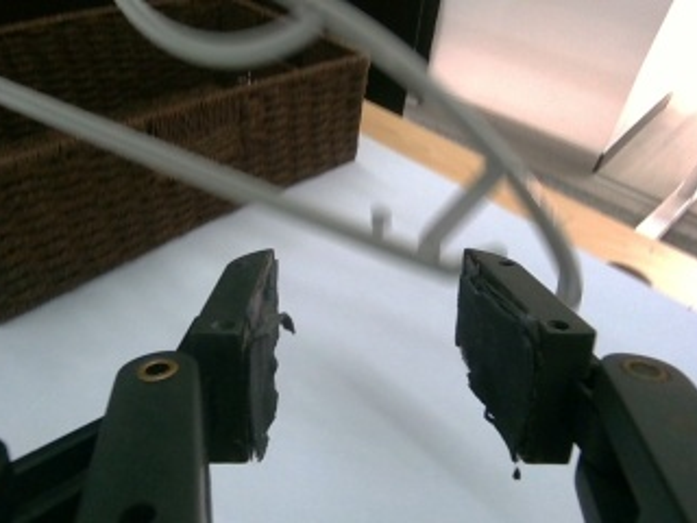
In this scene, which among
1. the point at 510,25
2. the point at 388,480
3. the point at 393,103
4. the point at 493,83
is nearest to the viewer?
the point at 388,480

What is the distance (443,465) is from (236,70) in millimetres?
531

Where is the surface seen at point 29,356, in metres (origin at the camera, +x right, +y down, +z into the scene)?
(-0.223, 0.066, 0.320)

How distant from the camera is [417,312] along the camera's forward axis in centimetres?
37.1

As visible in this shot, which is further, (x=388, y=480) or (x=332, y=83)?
(x=332, y=83)

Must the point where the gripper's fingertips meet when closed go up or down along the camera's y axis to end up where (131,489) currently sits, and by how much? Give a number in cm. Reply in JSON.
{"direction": "down", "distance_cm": 1.7}

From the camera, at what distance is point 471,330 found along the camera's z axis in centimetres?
9.8

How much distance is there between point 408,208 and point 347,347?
0.18 metres

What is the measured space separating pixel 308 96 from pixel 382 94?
1.19 metres

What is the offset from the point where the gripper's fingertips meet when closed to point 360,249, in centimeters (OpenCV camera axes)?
(0.6, -1.7, 30.4)

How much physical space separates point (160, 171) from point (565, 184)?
154.4cm

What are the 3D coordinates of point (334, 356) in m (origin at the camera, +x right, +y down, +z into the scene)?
(-0.010, 0.067, 0.338)

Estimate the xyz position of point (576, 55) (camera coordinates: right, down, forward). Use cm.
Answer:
(74.0, -67.2, 156.6)

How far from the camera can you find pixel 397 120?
619 millimetres

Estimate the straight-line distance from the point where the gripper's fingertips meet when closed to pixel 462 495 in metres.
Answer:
0.22

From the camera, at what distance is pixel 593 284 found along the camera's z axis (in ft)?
1.34

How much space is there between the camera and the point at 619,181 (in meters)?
1.65

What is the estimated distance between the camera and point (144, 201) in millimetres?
365

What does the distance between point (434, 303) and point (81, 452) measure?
0.33m

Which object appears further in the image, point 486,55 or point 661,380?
point 486,55

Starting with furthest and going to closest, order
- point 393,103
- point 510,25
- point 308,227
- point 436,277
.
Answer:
point 510,25, point 393,103, point 308,227, point 436,277

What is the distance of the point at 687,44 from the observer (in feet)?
5.95

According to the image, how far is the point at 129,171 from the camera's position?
341mm

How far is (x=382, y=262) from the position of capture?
1.344 feet

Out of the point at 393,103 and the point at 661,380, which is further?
the point at 393,103

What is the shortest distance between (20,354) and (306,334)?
0.20m

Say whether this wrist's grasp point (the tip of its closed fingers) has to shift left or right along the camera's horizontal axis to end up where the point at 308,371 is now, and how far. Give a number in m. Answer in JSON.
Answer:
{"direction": "left", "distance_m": 0.032}
